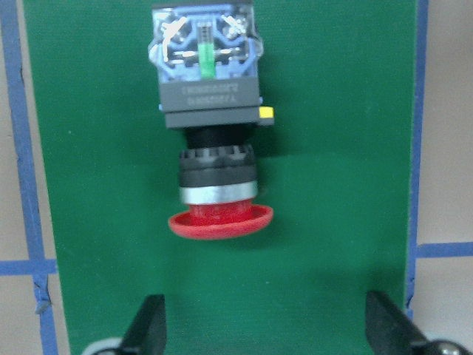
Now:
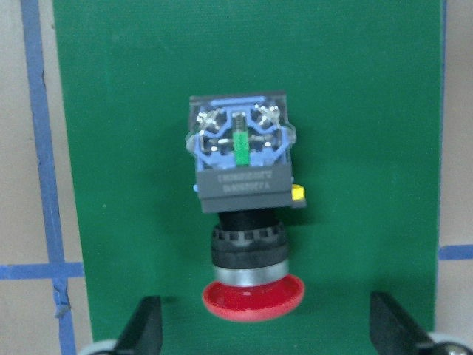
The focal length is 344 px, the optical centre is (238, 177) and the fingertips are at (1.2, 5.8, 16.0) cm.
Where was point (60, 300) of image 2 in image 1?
[40, 296]
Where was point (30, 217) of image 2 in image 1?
[10, 216]
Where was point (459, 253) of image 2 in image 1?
[435, 251]
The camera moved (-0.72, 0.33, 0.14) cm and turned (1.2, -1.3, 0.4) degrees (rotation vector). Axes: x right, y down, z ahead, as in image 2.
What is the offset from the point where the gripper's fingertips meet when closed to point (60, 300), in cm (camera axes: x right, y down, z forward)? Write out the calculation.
Match in image 1: (40, 296)
Lens distortion: small
With the camera's turn undone = (40, 296) rotated by (-1.2, 1.3, -0.4) degrees = (50, 304)
Parallax in x = 50 - 60 = -10 px
Pixels from centre = 50 - 238 = -188 px
Depth = (focal length · move right - pixels from centre · move ahead) / parallax = (344 · (-0.72) - (-188) · 0.14) / (-10) = (-247.68 - (-26.32)) / (-10) = -221.36 / (-10) = 22.1 cm
Right of the camera = (x - centre x) · depth / focal length = (60 - 238) · 22.1 / 344 = -11.4 cm
Down from the camera = (y - centre y) · depth / focal length = (300 - 177) · 22.1 / 344 = 7.9 cm
Offset = (right, down, depth) - fingertips = (-11.4, 7.9, 22.1) - (1.2, 5.8, 16.0) = (-12.6, 2.1, 6.1) cm
Between the fingers? no
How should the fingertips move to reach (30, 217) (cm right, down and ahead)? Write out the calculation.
Match in image 1: (10, 216)
Lens distortion: small
With the camera's turn undone = (10, 216) rotated by (-1.2, 1.3, -0.4) degrees = (21, 224)
Parallax in x = 21 - 30 = -9 px, too small to triangulate
Depth by eye ≈ 21.3 cm
Right of the camera = (x - centre x) · depth / focal length = (30 - 238) · 21.3 / 344 = -12.9 cm
Down from the camera = (y - centre y) · depth / focal length = (217 - 177) · 21.3 / 344 = 2.5 cm
Offset = (right, down, depth) - fingertips = (-12.9, 2.5, 21.3) - (1.2, 5.8, 16.0) = (-14.1, -3.3, 5.3) cm
Between the fingers? no
